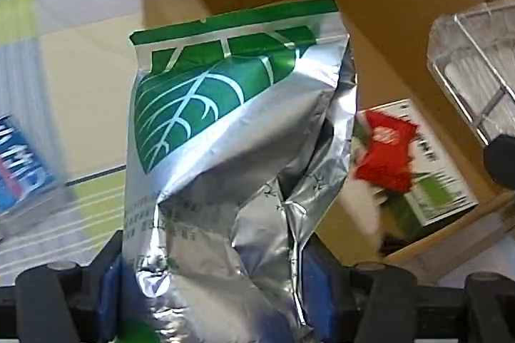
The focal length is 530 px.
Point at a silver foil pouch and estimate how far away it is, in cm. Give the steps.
Location: (242, 105)
Endpoints: (125, 186), (333, 199)
Apparent span = sqrt((333 - 125)**2 + (199 - 186)**2) = 208 px
True span ~ 5.6 cm
Distance from the camera = focal length * true span / apparent span = 530 * 5.6 / 208 = 14.3 cm
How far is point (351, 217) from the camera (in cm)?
25.1
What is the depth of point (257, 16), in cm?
15.8
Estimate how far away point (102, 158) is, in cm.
41.8
